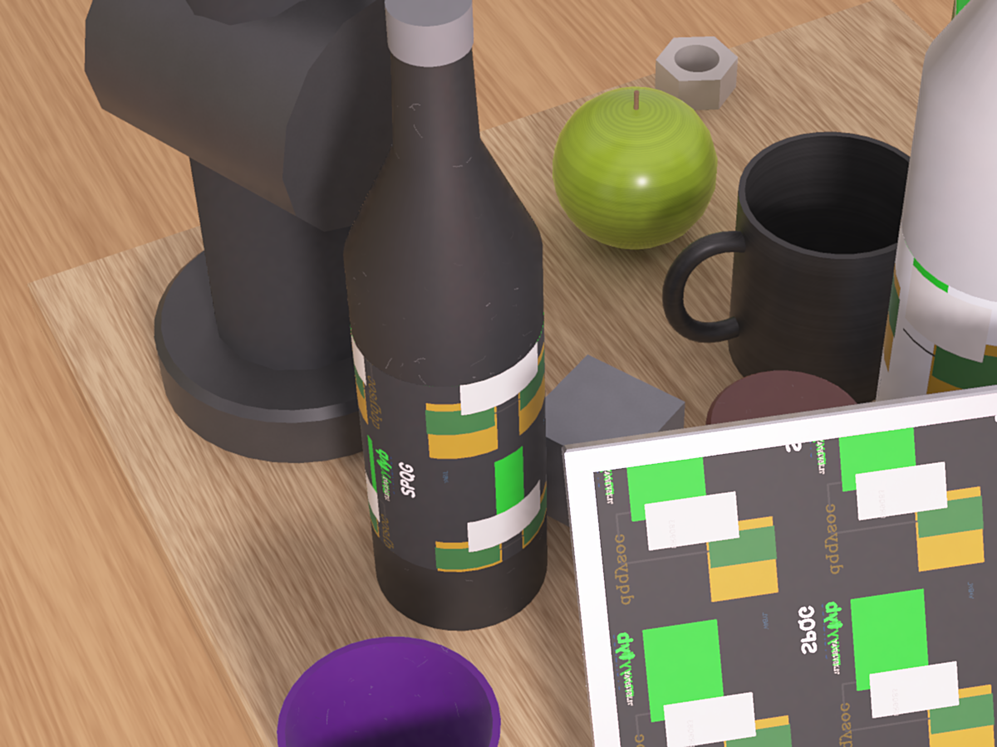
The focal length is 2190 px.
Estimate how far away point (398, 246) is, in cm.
79.9
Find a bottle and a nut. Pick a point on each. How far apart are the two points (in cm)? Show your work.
Bottle: at (448, 345), depth ~ 81.5 cm
Nut: at (697, 71), depth ~ 120.3 cm
Offset in the image plane ~ 20.2 cm
Depth offset = 120.3 - 81.5 = 38.8 cm
Straight-line distance = sqrt(offset in the image plane**2 + depth offset**2) = sqrt(20.2**2 + 38.8**2) = 43.7 cm
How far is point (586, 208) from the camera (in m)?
1.068
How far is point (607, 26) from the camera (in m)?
2.351
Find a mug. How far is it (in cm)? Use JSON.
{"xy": [799, 285], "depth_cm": 97.2}
